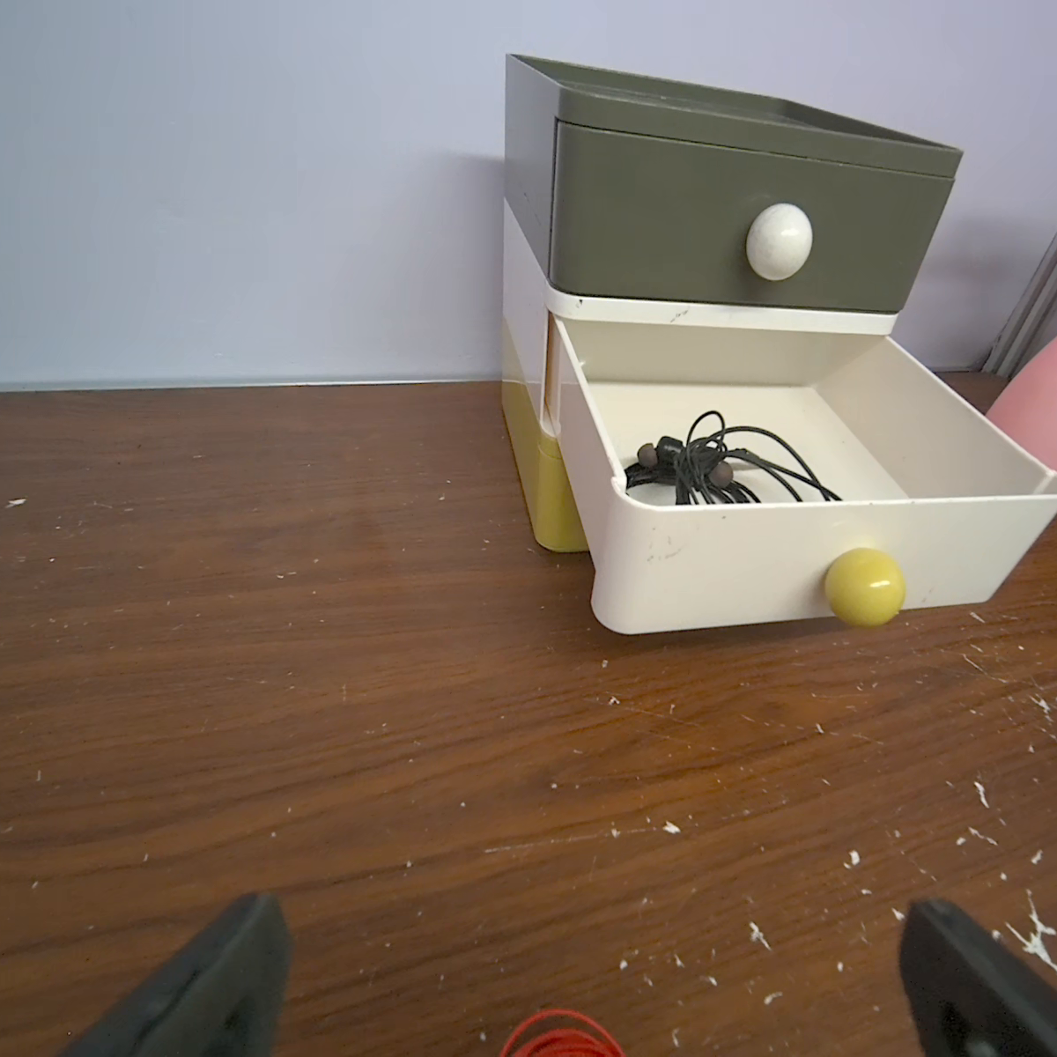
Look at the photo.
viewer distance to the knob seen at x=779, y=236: 26.5 cm
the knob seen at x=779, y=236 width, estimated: 2.9 cm
